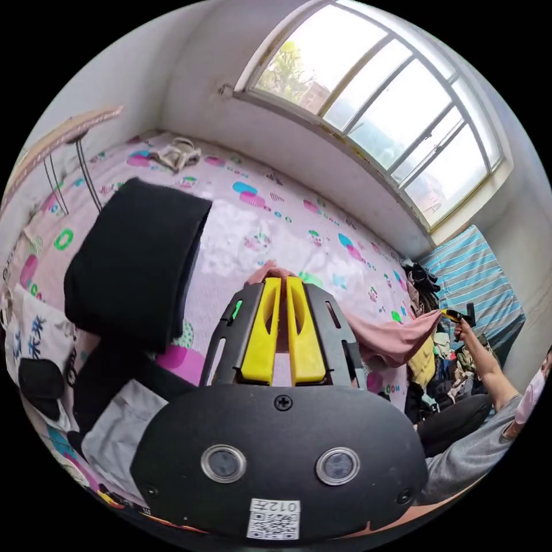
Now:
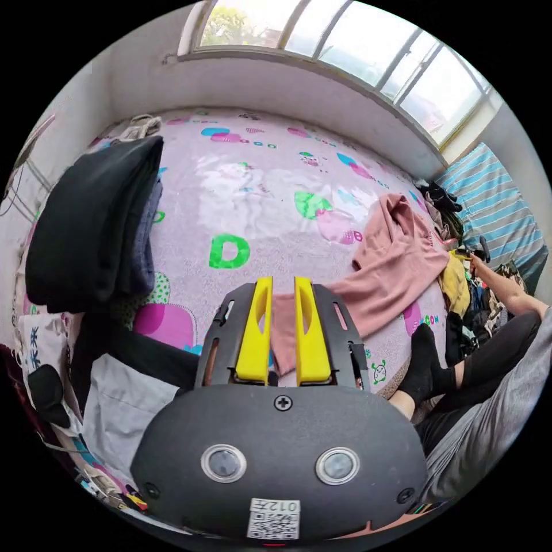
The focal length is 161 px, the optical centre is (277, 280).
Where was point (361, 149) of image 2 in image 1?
[359, 227]
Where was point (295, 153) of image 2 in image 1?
[305, 230]
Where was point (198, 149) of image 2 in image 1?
[227, 203]
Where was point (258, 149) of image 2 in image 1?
[276, 220]
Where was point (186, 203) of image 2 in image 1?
[214, 263]
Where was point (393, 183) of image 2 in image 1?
[380, 264]
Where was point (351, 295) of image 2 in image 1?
hidden
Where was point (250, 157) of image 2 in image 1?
[270, 229]
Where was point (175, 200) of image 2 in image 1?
[205, 256]
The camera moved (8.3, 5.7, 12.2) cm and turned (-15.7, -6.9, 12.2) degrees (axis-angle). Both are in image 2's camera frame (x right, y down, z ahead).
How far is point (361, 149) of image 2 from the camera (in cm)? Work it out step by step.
Match in image 1: (359, 227)
Lens distortion: too large to triangulate
Estimated depth ≈ 93.9 cm
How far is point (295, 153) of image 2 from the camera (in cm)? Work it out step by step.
Match in image 1: (305, 230)
Lens distortion: too large to triangulate
Estimated depth ≈ 60.5 cm
